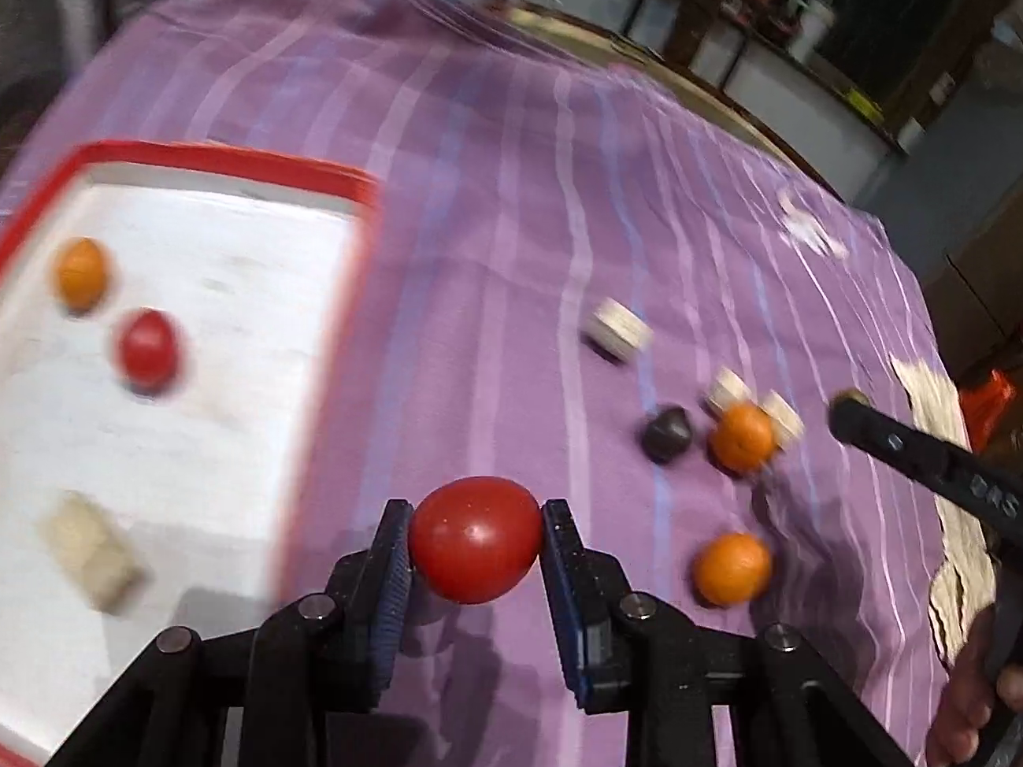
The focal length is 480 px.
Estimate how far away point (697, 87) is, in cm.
72.4
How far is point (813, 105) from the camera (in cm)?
115.7
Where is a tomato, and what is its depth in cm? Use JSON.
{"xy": [475, 539], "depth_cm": 10.2}
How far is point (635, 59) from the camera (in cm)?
69.1
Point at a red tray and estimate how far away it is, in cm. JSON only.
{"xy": [228, 155], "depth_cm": 21.7}
